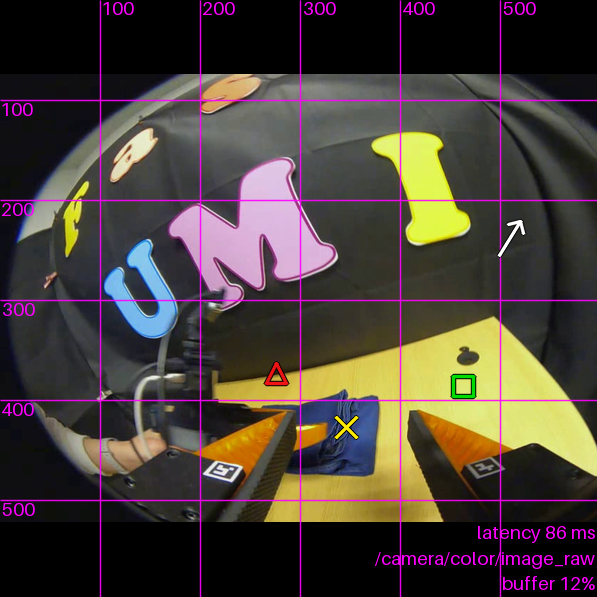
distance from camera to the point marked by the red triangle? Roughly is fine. 70 centimeters
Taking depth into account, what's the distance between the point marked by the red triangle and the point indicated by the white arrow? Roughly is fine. 89 centimeters
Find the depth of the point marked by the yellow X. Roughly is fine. 38 centimeters
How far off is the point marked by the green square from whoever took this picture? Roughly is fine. 35 centimeters
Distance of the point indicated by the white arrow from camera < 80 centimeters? yes
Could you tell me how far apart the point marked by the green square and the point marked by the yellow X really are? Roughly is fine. 27 centimeters
